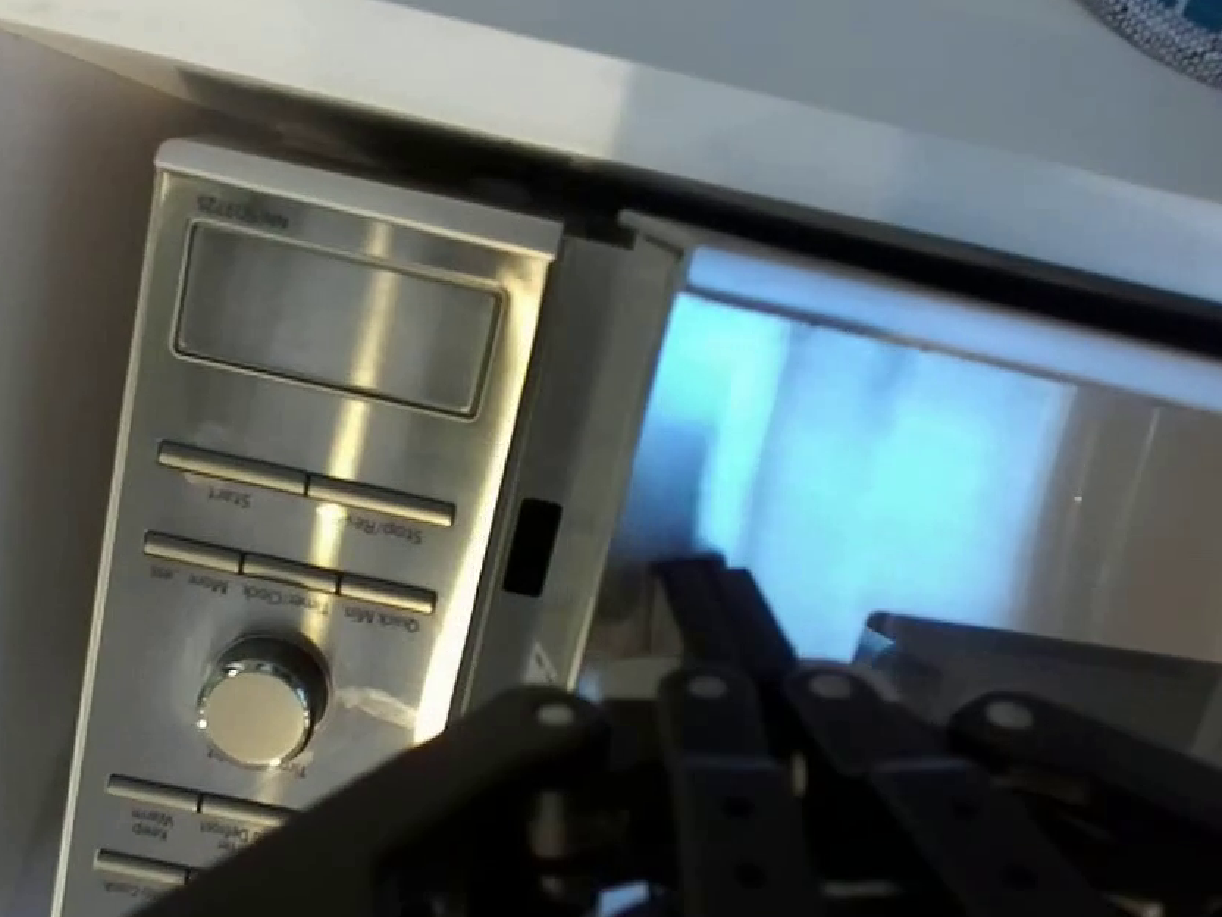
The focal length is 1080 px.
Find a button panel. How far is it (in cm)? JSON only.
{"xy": [334, 321], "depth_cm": 22.9}
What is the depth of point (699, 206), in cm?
24.5
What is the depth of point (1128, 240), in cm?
22.5
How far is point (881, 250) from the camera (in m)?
0.24
